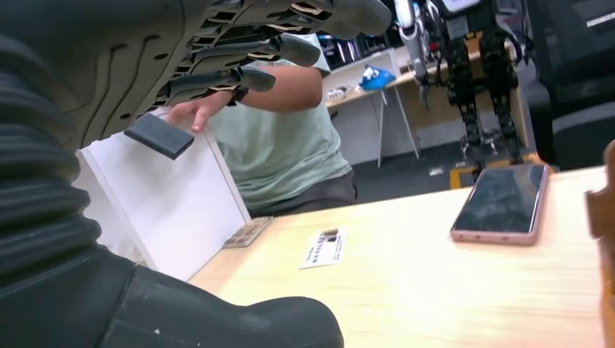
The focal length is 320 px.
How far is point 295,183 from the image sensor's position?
86.1cm

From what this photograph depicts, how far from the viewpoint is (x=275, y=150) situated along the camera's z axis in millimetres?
857

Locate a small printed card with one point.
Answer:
(323, 249)

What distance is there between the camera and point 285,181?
0.86m

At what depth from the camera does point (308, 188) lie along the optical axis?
2.826 feet

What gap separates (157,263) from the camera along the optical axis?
0.43 m
